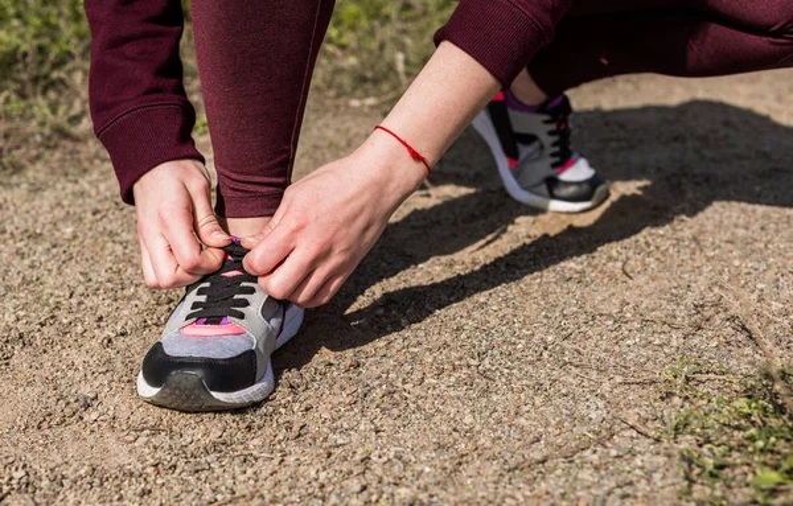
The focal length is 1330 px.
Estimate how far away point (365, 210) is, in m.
1.06
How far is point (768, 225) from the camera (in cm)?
140.7
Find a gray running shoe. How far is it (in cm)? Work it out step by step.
Position in the image: (218, 342)
Endpoints: (164, 406), (263, 292)
Size in pixels = sqrt((263 - 164)**2 + (406 - 292)**2) = 151 px
Physical size ~ 12.3 cm
Depth = focal length * physical size / size in pixels = 1330 * 12.3 / 151 = 108.3 cm
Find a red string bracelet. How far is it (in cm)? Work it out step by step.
Position in the image: (409, 148)
Endpoints: (378, 124), (431, 169)
Size in pixels = sqrt((431 - 378)**2 + (169 - 124)**2) = 70 px
Physical size ~ 5.5 cm
Depth = focal length * physical size / size in pixels = 1330 * 5.5 / 70 = 104.5 cm
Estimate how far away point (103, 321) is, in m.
1.24
